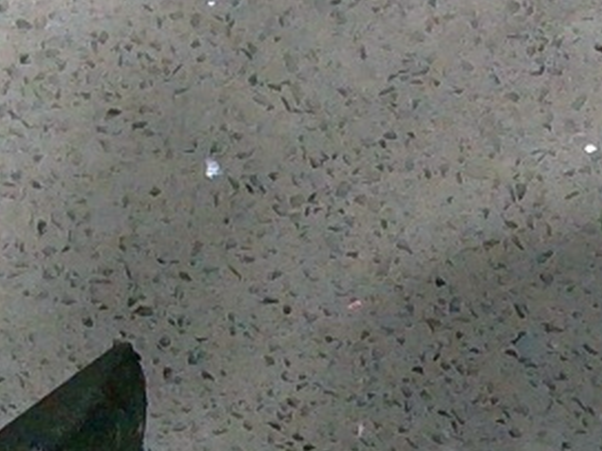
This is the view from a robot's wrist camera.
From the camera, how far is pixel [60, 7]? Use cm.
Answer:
Depth: 20 cm.
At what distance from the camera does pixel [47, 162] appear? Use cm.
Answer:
I'd say 20 cm.
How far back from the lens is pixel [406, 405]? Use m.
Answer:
It's 0.19 m away.
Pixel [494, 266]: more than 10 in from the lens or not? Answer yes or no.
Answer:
No
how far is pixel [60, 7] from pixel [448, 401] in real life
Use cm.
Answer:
approx 12 cm
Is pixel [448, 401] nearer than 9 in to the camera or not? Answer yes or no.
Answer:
Yes
